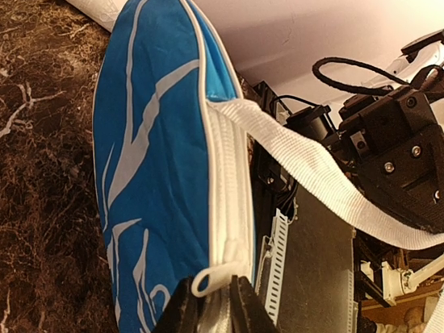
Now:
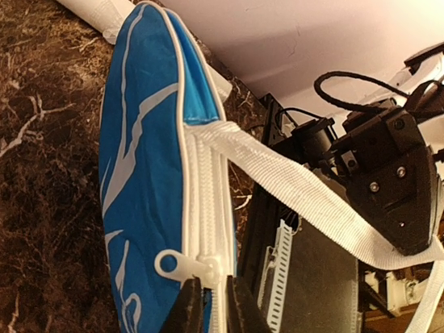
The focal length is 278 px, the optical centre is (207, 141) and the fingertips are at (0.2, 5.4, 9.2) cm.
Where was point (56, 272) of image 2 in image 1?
[48, 266]
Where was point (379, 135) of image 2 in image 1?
[391, 114]
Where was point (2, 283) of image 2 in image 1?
out of view
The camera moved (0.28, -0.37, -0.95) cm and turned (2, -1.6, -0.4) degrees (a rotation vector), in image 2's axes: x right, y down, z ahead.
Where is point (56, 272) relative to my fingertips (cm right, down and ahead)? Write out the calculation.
Same point in image 1: (48, 266)
Lens distortion: too large to triangulate
Depth ≈ 21.4 cm
Right of the camera ≈ -14.2 cm
Down from the camera ≈ 12.3 cm
From the fingertips = (right, down, depth) - fingertips = (-14.2, 12.3, 21.4) - (0.2, 5.4, 9.2) = (-14.4, 6.9, 12.2) cm
Between the fingers? no
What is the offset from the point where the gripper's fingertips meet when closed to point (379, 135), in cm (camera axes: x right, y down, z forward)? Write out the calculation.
Same point in image 1: (391, 114)
Lens distortion: too large to triangulate
Depth ≈ 16.8 cm
Right of the camera ≈ 12.0 cm
Down from the camera ≈ -0.4 cm
From the fingertips = (right, down, depth) - fingertips = (12.0, -0.4, 16.8) - (0.2, 5.4, 9.2) = (11.8, -5.8, 7.6) cm
Between the fingers? no
